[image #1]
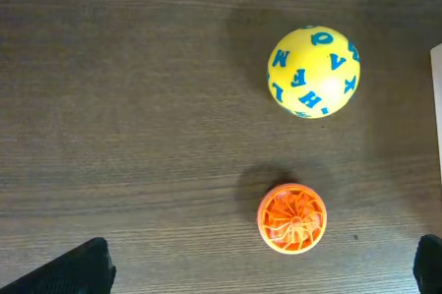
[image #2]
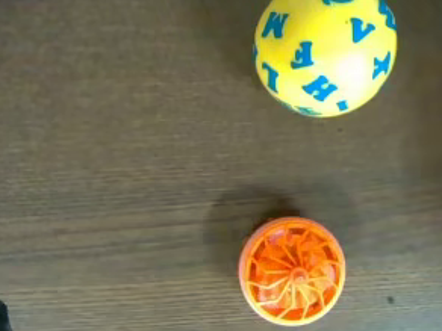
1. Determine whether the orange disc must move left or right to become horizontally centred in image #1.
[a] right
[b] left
[b] left
